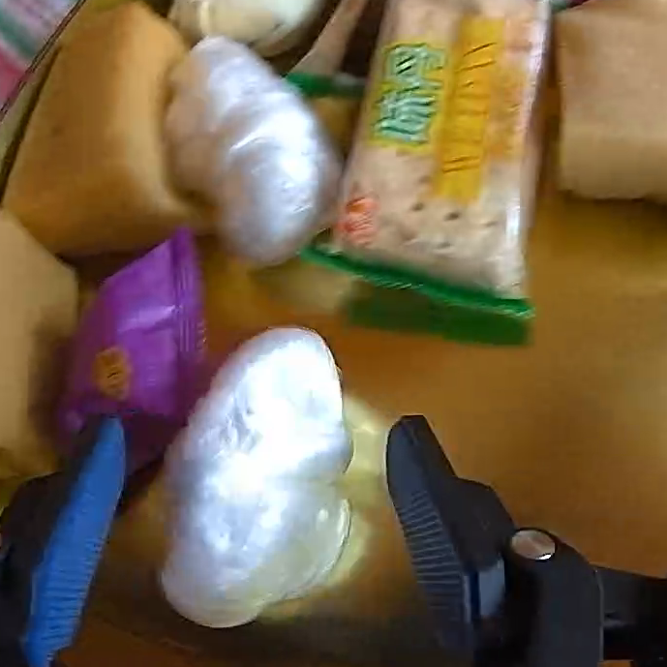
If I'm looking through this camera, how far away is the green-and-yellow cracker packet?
approx. 14.6 centimetres

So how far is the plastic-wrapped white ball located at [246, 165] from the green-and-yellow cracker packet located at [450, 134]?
approx. 5.5 centimetres

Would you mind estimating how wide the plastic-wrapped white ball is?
approx. 4.2 centimetres

